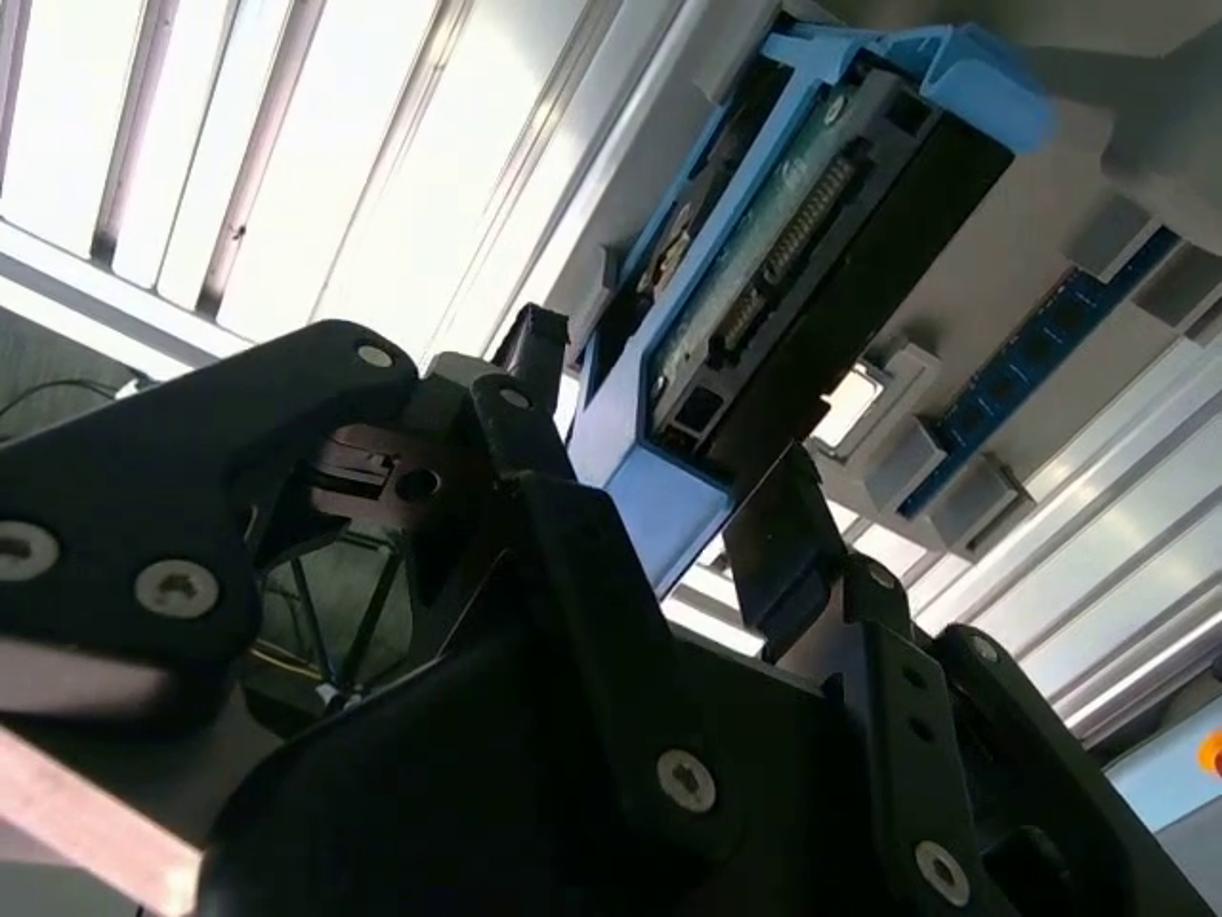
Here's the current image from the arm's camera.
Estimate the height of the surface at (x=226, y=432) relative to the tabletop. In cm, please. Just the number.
20.5
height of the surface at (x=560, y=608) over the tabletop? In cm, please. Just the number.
21.6
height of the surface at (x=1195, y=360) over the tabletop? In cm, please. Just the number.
0.0
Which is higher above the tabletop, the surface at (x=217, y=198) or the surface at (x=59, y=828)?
surface at (x=59, y=828)
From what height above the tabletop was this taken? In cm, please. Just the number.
27.3
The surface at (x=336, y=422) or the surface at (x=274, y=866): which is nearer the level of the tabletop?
surface at (x=336, y=422)
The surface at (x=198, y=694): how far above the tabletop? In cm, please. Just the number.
23.2
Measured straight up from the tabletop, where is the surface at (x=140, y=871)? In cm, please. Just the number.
24.2
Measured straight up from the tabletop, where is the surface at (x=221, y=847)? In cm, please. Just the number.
24.3
